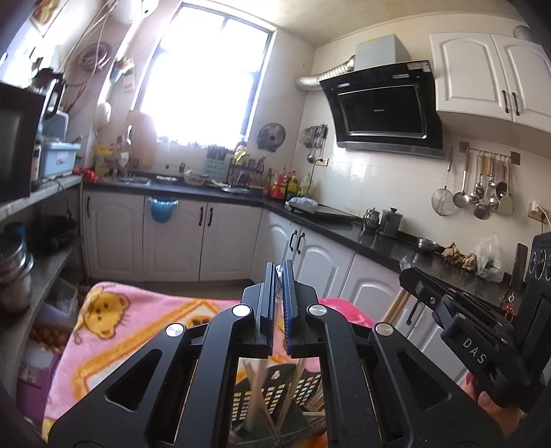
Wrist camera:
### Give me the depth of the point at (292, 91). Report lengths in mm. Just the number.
2000

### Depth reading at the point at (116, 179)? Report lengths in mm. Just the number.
1069

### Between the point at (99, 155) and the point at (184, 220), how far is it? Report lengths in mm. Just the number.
934

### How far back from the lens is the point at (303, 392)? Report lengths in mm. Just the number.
240

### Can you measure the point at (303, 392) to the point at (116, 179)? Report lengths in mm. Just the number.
1443

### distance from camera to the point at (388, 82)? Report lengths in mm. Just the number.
950

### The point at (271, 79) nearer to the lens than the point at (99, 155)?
no

